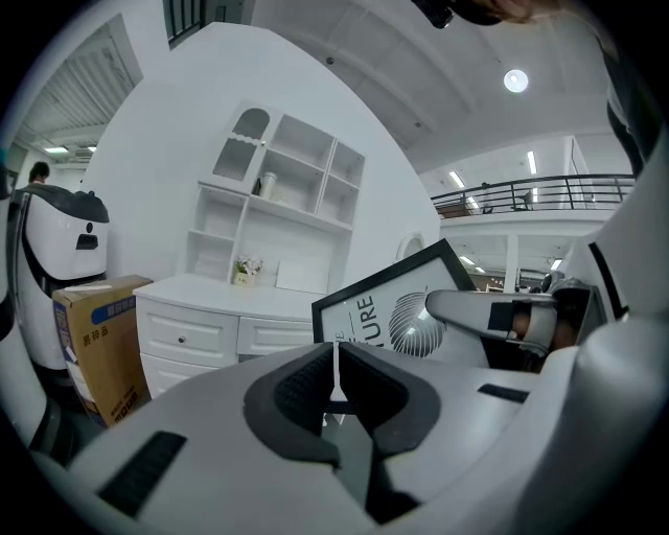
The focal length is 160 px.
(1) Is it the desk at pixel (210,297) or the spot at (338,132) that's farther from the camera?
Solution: the spot at (338,132)
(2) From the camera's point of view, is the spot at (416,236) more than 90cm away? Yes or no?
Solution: yes
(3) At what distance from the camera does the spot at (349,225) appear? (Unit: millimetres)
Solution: 1088mm
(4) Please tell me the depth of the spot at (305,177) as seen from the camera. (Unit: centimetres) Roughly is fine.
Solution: 103cm
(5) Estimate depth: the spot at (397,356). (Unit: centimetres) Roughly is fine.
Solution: 8cm
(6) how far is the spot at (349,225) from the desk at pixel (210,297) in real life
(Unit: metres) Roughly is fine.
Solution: 0.92m
